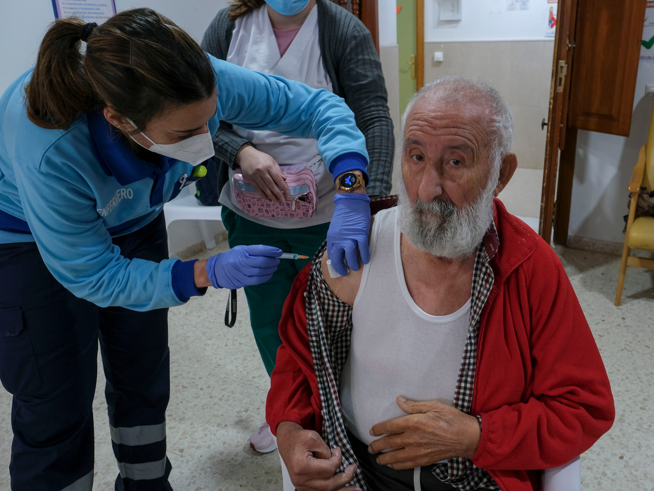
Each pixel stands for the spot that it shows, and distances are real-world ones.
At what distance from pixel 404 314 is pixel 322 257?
0.78 ft

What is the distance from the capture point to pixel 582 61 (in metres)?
2.97

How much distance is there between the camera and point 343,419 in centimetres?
121

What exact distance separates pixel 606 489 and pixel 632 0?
226 centimetres

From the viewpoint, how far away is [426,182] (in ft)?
3.49

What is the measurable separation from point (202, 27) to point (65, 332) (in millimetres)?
2816

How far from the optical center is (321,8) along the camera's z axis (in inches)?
62.6

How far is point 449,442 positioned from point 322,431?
0.98 ft

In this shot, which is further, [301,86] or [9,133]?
[301,86]

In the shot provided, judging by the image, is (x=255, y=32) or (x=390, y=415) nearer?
(x=390, y=415)

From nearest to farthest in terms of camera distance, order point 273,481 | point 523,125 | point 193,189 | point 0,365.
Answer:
point 0,365, point 273,481, point 193,189, point 523,125

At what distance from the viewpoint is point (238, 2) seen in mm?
1616

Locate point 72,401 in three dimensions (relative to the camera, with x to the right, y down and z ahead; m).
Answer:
(-0.62, 0.38, 1.29)

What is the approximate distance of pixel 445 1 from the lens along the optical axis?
5.35 metres

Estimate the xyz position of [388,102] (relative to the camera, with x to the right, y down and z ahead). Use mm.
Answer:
(452, -1043, 3882)

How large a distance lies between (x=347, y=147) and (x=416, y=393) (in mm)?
623

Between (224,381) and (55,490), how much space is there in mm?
1100

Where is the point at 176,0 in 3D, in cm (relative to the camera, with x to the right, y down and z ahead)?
(-92, -150, 325)

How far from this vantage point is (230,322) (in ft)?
5.05

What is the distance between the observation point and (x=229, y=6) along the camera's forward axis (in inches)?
65.8

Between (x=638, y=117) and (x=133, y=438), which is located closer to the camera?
(x=133, y=438)

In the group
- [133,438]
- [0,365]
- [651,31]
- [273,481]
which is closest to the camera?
[0,365]

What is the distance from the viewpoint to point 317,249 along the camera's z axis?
157 centimetres
